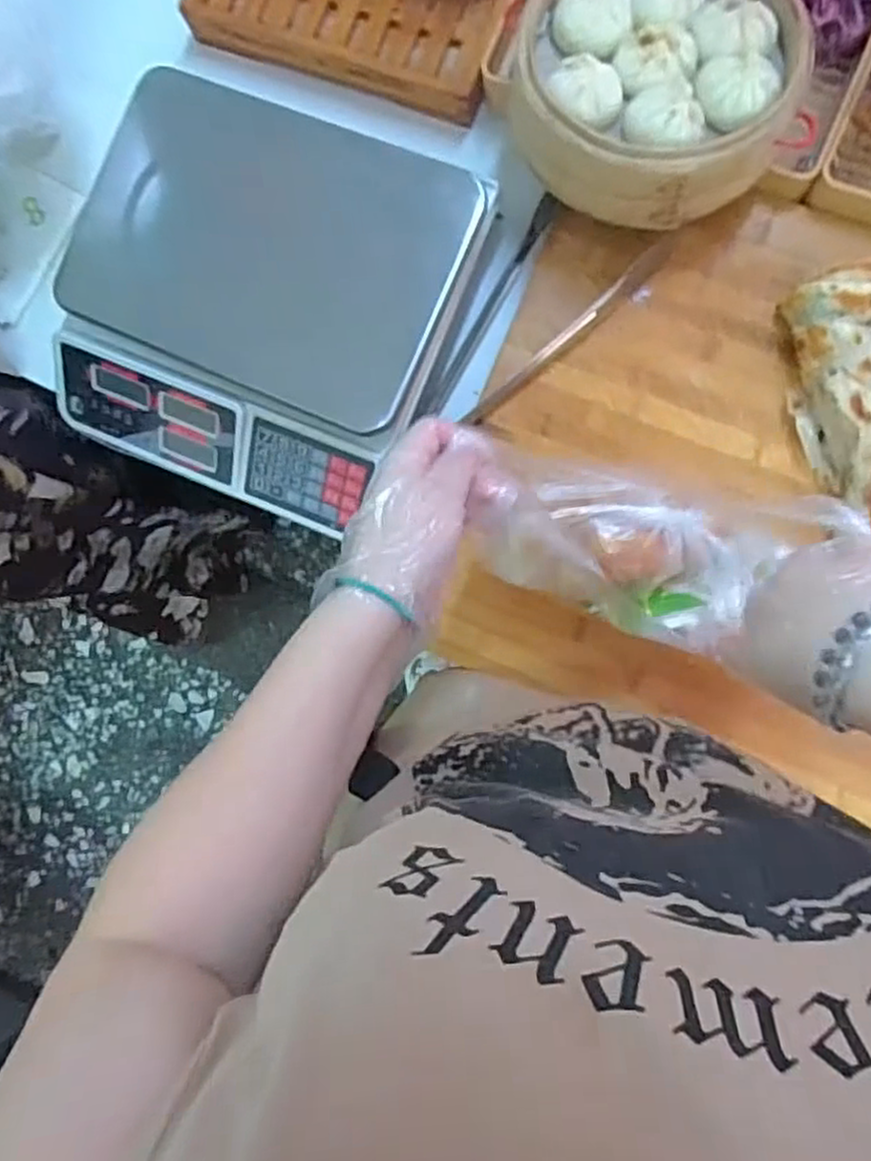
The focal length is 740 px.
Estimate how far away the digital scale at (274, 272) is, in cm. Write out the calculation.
Endpoints: (72, 233), (437, 358)
Physical span ≈ 34.0 cm
Apparent span = √((437 - 72)² + (358 - 233)²) = 386 px
Depth = focal length · physical span / apparent span = 740 · 34.0 / 386 = 65.2 cm
